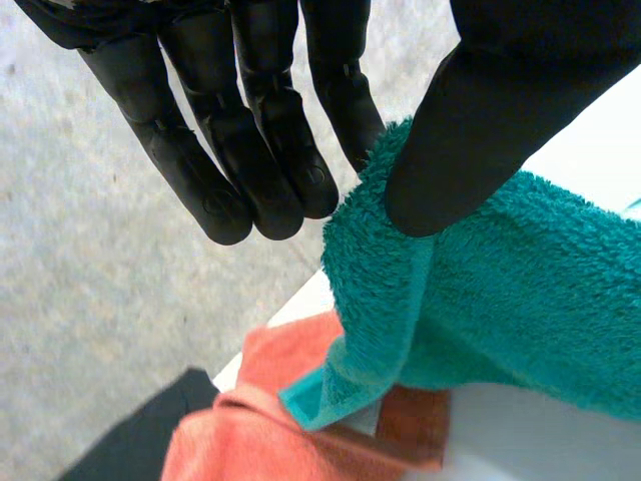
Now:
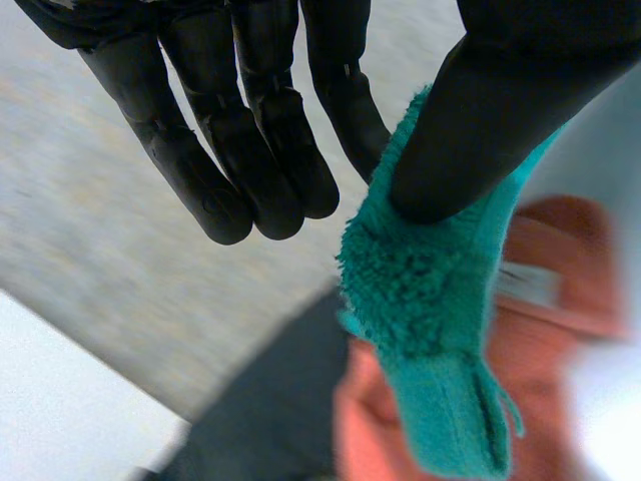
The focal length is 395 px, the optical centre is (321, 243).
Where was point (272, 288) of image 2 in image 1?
[123, 370]
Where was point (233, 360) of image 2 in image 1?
[64, 459]
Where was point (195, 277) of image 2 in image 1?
[21, 360]
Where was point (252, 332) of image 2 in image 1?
[93, 423]
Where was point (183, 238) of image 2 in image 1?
[9, 314]
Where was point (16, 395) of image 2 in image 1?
out of view
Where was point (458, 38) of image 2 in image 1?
hidden
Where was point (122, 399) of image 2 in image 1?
out of view
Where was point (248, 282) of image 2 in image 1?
[93, 364]
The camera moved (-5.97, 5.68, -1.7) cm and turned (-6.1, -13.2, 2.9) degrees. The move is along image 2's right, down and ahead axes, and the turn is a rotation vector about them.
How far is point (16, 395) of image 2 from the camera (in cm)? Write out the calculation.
Same point in image 1: out of view, so can't triangulate
Depth: about 53.2 cm
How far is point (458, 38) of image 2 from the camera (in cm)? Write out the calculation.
Same point in image 1: hidden, so can't triangulate
Depth: about 65.1 cm
